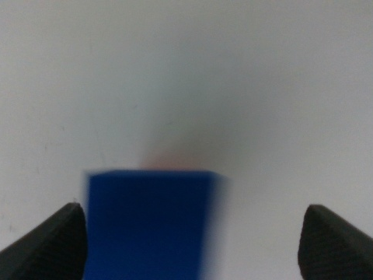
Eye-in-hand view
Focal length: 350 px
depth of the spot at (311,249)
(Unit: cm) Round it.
The camera is 11 centimetres from the spot at (311,249).
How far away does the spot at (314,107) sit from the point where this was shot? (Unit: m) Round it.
Looks like 0.29 metres.
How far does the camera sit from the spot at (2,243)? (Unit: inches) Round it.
About 10 inches.
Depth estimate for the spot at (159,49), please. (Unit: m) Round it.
Close to 0.28 metres.
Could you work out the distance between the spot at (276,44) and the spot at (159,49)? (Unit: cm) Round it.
Best guess: 9 centimetres.
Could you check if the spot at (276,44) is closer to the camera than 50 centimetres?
yes
